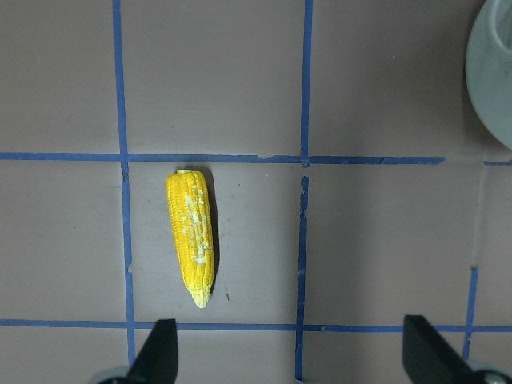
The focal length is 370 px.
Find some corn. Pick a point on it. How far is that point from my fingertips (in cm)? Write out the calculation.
Where the fingertips would meet: pixel (286, 326), depth ≈ 16.0 cm
Corn: pixel (186, 187), depth ≈ 46.3 cm
Forward = object depth − fingertip depth = 46.3 − 16.0 = 30.3 cm
Right of the fingertips ≈ -10.4 cm
Down from the fingertips ≈ -6.3 cm
Straight-line distance = √(forward² + right² + down²) = √(30.3² + (-10.4)² + (-6.3)²) = 32.6 cm
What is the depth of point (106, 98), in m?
0.48
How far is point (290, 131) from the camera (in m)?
0.48
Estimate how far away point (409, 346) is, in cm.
13.9
